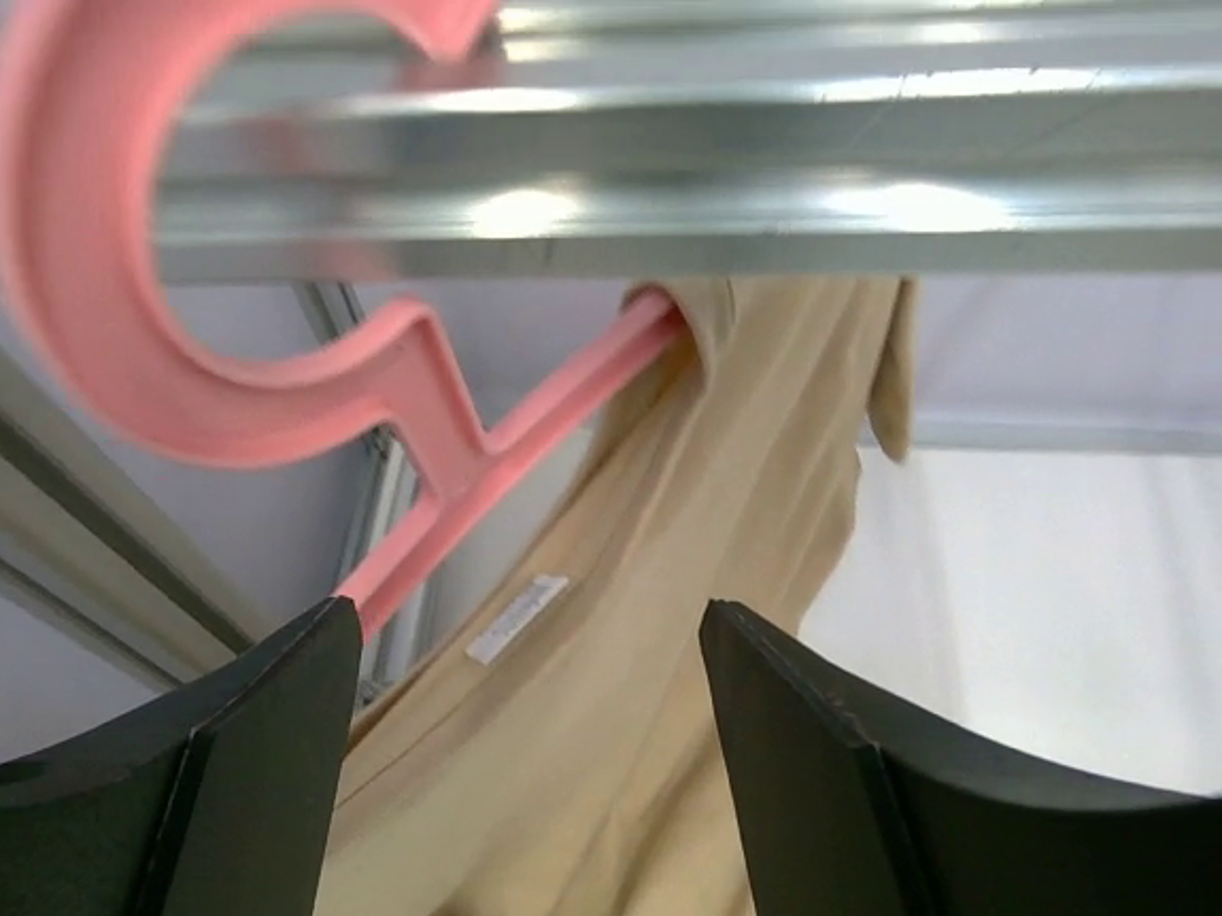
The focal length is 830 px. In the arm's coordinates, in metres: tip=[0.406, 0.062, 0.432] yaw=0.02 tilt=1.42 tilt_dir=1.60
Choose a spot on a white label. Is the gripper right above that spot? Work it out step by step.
White label: pixel (519, 615)
Where the gripper would land: (597, 905)
Offset right in the image: about -0.010 m
Offset up in the image: about 0.034 m
Image right, in the arm's axes = (cos(yaw), sin(yaw)) = (cos(0.02), sin(0.02)) = (1.000, 0.020)
Image up, in the arm's axes = (-sin(yaw), cos(yaw)) = (-0.020, 1.000)
Move = offset right * image right + offset up * image up = -0.010 * (1.000, 0.020) + 0.034 * (-0.020, 1.000) = (-0.011, 0.034) m
Goal = tip + move = (0.406, 0.062) + (-0.011, 0.034) = (0.395, 0.096) m
Distance to move = sqrt((-0.011)^2 + 0.034^2) = 0.036 m
Lined up (within 0.02 m)? 0.036 >= 0.02, so no
